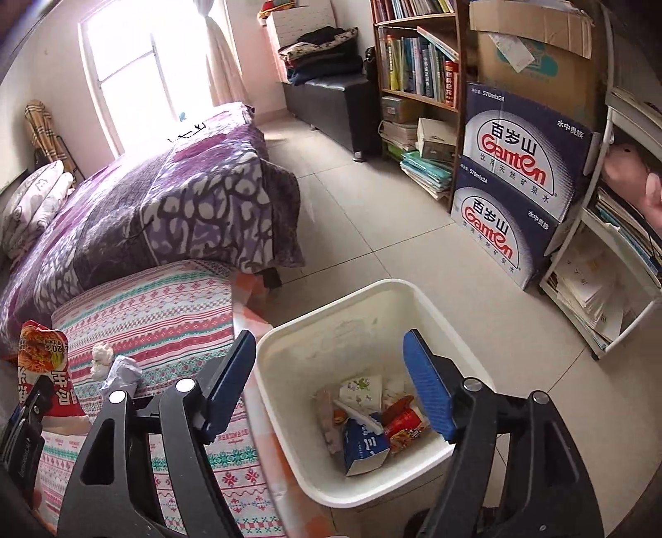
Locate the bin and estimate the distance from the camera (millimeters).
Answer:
(290, 331), 300 millimeters

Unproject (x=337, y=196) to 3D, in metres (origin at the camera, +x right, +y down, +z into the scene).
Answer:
(0.025, -0.285, 0.954)

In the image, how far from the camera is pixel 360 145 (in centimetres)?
105.9

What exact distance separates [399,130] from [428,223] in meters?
0.41

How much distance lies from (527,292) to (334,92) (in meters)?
1.07

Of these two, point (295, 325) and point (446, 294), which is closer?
point (295, 325)

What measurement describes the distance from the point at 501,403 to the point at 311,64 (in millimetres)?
1757

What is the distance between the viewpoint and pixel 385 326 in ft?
1.23

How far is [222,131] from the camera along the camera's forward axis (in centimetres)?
69.0

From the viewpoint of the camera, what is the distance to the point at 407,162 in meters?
0.84

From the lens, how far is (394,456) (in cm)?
33.4

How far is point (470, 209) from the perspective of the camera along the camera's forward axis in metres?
0.67

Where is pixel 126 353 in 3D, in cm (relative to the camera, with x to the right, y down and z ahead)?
(-31.4, 12.7, 28.3)

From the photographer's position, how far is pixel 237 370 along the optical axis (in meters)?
0.09

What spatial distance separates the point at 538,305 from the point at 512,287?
9.7cm

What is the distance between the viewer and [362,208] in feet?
2.88

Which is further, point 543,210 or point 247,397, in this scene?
point 543,210
